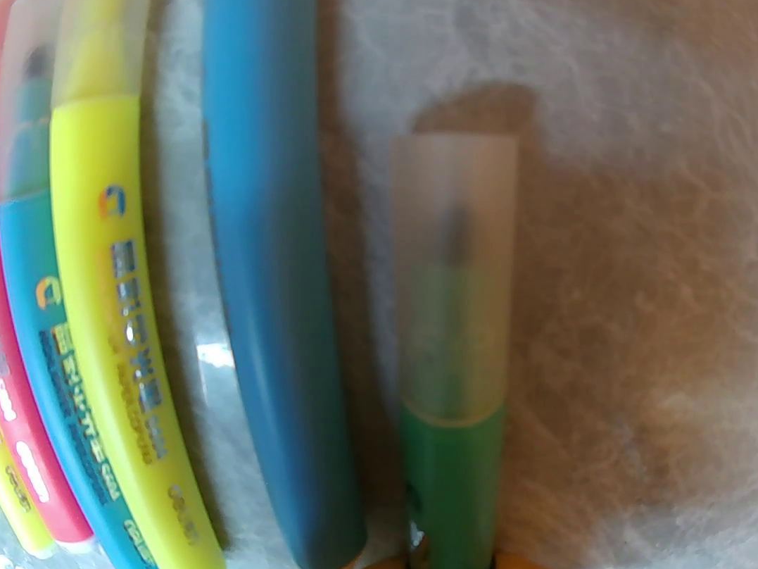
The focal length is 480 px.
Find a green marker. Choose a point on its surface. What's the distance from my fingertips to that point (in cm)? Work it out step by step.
Where the fingertips would meet: at (447, 560), depth ≈ 9.0 cm
Green marker: at (453, 195), depth ≈ 5.3 cm
Forward = object depth - fingertip depth = 5.3 - 9.0 = -3.7 cm
Right of the fingertips ≈ 0.0 cm
Down from the fingertips ≈ -6.4 cm
Distance = √(forward² + right² + down²) = √((-3.7)² + 0.0² + (-6.4)²) = 7.4 cm
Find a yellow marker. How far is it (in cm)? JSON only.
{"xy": [97, 198], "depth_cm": 5.1}
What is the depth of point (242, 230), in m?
0.052
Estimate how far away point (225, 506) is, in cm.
8.4
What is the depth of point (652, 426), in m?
0.078
